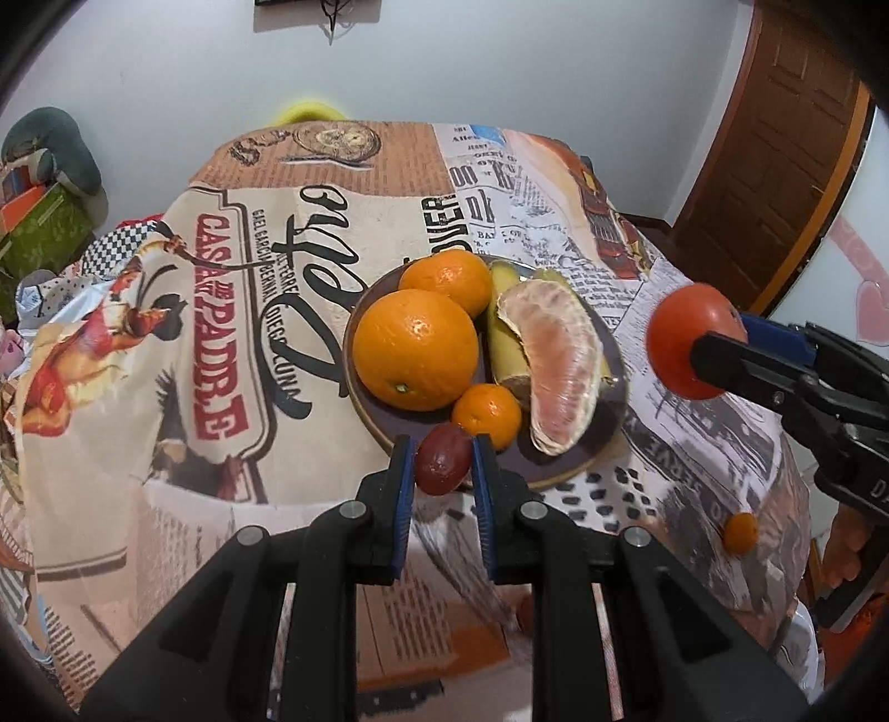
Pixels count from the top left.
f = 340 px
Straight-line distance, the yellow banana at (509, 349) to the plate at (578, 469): 8 cm.
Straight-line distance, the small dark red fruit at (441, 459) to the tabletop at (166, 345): 21 cm.
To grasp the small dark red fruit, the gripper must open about 2 cm.
